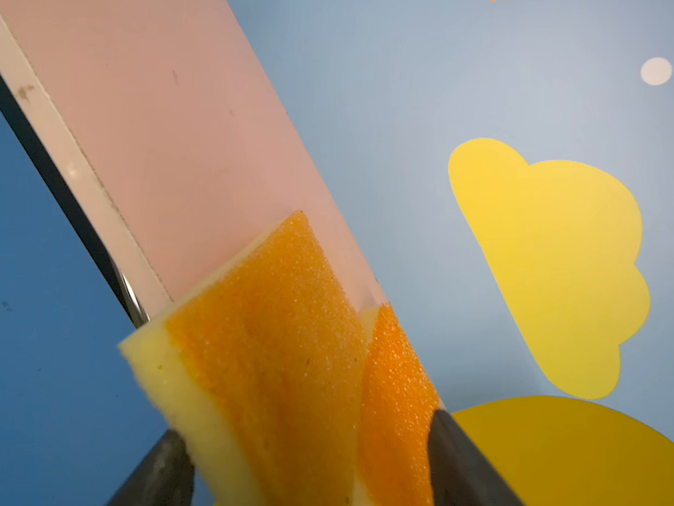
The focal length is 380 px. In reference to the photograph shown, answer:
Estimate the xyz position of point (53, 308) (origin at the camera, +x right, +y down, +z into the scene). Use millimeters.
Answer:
(-261, 46, 330)

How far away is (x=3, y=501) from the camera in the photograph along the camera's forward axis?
0.26 metres

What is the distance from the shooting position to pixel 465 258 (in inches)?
15.94

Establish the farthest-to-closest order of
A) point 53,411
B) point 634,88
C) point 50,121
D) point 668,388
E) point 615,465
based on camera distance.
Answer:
point 668,388, point 634,88, point 53,411, point 615,465, point 50,121

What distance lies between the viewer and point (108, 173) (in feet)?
0.37

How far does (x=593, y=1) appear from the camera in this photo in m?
0.34

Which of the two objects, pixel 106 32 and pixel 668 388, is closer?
pixel 106 32

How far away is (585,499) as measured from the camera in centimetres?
24.8

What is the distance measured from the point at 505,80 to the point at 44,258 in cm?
47.0

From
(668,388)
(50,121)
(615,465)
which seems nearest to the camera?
(50,121)

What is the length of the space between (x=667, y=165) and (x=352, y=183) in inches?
10.96

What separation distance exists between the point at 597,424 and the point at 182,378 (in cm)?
29.8

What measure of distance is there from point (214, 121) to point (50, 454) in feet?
0.95

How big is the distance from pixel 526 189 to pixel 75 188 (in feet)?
1.23

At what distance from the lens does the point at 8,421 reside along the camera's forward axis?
277 mm

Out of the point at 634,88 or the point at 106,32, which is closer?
the point at 106,32

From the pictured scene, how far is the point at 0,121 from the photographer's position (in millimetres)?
341

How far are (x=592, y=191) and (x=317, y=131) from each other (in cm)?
27.9

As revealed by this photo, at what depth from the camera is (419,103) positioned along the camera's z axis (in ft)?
1.29

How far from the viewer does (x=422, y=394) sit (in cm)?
23.1

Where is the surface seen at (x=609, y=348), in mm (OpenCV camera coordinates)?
(246, 79, 376)

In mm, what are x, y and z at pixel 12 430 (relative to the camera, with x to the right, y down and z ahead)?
(-245, 124, 276)
